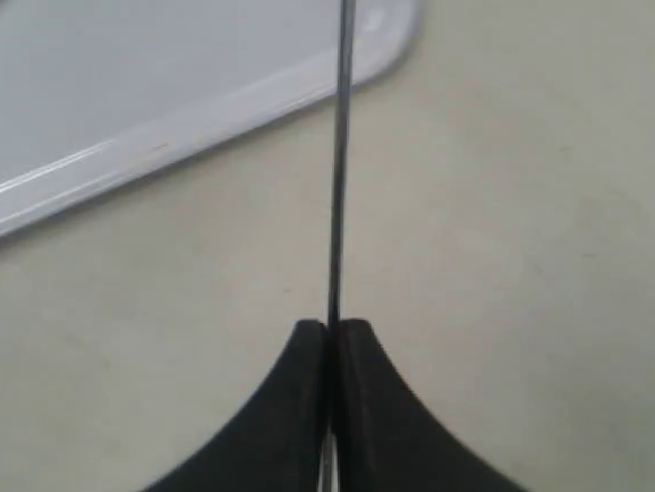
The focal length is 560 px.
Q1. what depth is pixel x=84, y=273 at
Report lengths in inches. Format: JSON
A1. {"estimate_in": 10.2}

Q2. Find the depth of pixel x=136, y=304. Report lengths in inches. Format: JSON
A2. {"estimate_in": 10.5}

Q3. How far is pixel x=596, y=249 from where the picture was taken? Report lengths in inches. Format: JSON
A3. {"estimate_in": 11.4}

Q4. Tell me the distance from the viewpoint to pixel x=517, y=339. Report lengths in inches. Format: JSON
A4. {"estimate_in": 11.7}

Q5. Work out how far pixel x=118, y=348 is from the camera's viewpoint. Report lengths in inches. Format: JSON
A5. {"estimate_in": 10.6}

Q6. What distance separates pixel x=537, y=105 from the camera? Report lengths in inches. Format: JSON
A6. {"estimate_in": 10.4}

